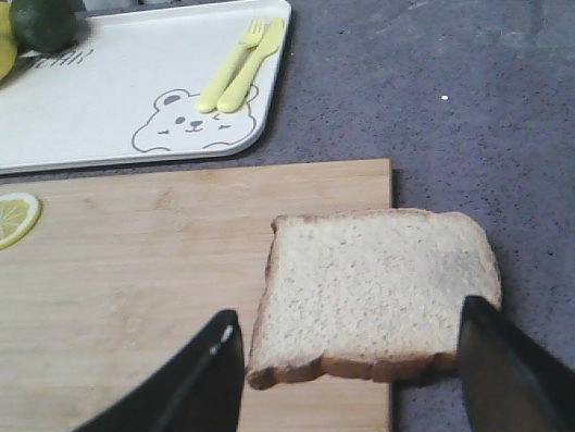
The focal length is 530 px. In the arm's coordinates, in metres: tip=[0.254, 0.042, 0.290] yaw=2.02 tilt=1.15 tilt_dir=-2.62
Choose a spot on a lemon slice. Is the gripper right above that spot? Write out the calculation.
Lemon slice: at (20, 208)
Where the gripper would land: below the image
Error right in the image: about -0.287 m
Error up in the image: about 0.232 m
Image right, in the arm's axes = (cos(yaw), sin(yaw)) = (cos(2.02), sin(2.02)) = (-0.434, 0.901)
Image up, in the arm's axes = (-sin(yaw), cos(yaw)) = (-0.901, -0.434)
Move = error right * image right + error up * image up = -0.287 * (-0.434, 0.901) + 0.232 * (-0.901, -0.434) = (-0.084, -0.359) m
New position = tip + move = (0.254, 0.042) + (-0.084, -0.359) = (0.170, -0.317) m
Length of the move = sqrt((-0.084)^2 + (-0.359)^2) = 0.369 m
Lined up (within 0.02 m)? 0.369 >= 0.02, so no
